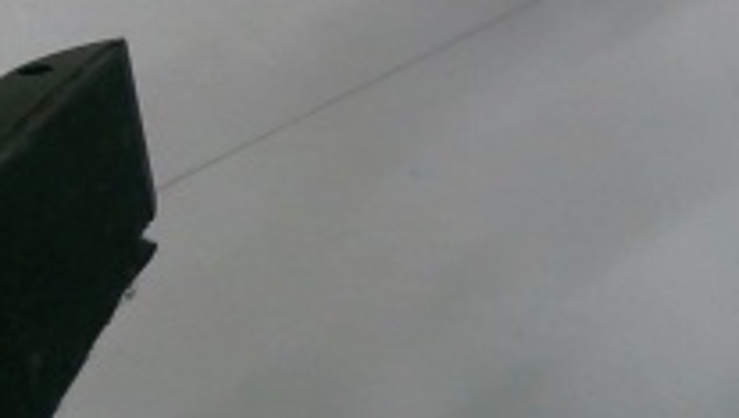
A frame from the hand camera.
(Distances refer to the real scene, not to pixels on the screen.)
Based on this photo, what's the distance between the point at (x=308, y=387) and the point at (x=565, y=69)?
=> 0.090 meters
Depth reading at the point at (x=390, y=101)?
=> 0.174 meters
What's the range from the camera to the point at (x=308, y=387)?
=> 0.158 meters
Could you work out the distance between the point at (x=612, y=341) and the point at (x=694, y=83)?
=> 0.064 meters
